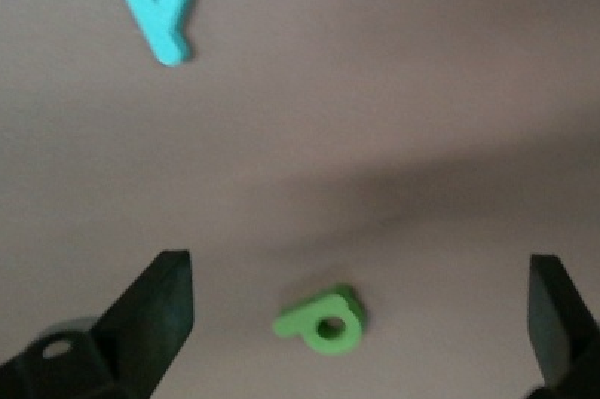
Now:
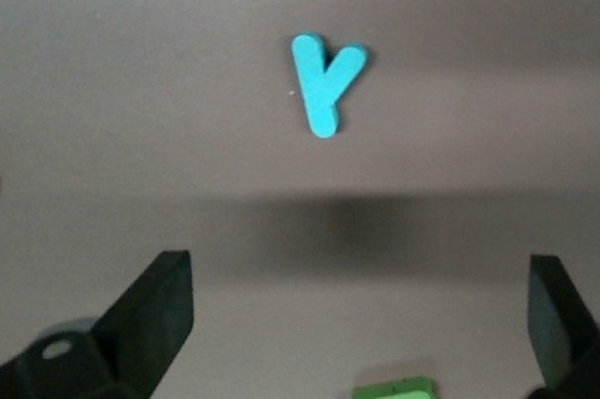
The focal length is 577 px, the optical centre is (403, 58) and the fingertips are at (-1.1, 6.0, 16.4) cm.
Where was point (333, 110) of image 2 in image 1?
[175, 37]
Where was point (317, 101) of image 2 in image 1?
[153, 29]
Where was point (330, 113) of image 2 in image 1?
[171, 40]
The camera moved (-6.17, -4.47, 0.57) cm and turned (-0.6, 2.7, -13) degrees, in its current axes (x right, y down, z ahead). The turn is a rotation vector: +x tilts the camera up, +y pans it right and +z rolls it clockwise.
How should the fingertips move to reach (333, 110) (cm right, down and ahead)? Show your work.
Same point in image 1: (175, 37)
Lens distortion: small
Without the rotation = (175, 37) rotated by (0.6, -2.7, 13) degrees = (155, -24)
Shift in x = 155 - 333 = -178 px
Pixels from centre = 155 - 403 = -248 px
Depth = (focal length * move right - pixels from centre * move ahead) / shift = (577 * (-6.17) - (-248) * 0.57) / (-178) = (-3560.09 - (-141.36)) / (-178) = -3418.73 / (-178) = 19.2 cm
Right of the camera = (x - centre x) * depth / focal length = (333 - 403) * 19.2 / 577 = -2.3 cm
Down from the camera = (y - centre y) * depth / focal length = (110 - 58) * 19.2 / 577 = 1.7 cm
Offset = (right, down, depth) - fingertips = (-2.3, 1.7, 19.2) - (-1.1, 6.0, 16.4) = (-1.2, -4.3, 2.8) cm
Would the fingertips close on that exact spot? no
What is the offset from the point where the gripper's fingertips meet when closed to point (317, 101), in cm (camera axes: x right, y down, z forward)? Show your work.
Same point in image 1: (153, 29)
Lens distortion: small
Without the rotation = (153, 29) rotated by (0.6, -2.7, 13) degrees = (134, -38)
Shift in x = 134 - 317 = -183 px
Pixels from centre = 134 - 403 = -269 px
Depth = (focal length * move right - pixels from centre * move ahead) / shift = (577 * (-6.17) - (-269) * 0.57) / (-183) = (-3560.09 - (-153.33)) / (-183) = -3406.76 / (-183) = 18.6 cm
Right of the camera = (x - centre x) * depth / focal length = (317 - 403) * 18.6 / 577 = -2.8 cm
Down from the camera = (y - centre y) * depth / focal length = (101 - 58) * 18.6 / 577 = 1.4 cm
Offset = (right, down, depth) - fingertips = (-2.8, 1.4, 18.6) - (-1.1, 6.0, 16.4) = (-1.7, -4.6, 2.2) cm
Would the fingertips close on that exact spot? no
